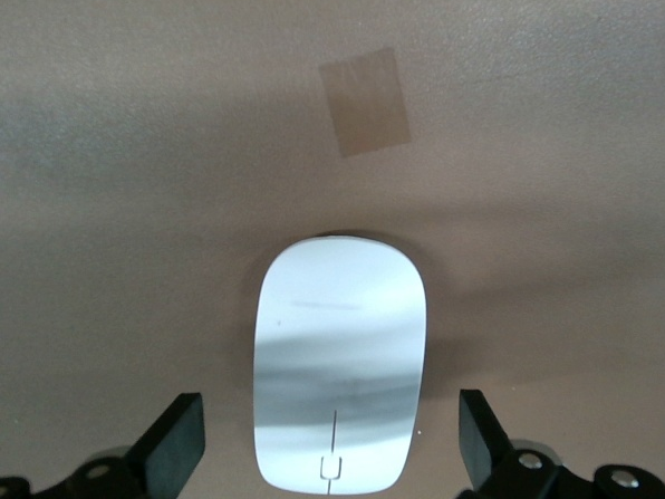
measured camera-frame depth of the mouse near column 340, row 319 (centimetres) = 15
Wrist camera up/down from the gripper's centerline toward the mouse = up
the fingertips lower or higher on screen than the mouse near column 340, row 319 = lower
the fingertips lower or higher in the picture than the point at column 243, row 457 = higher
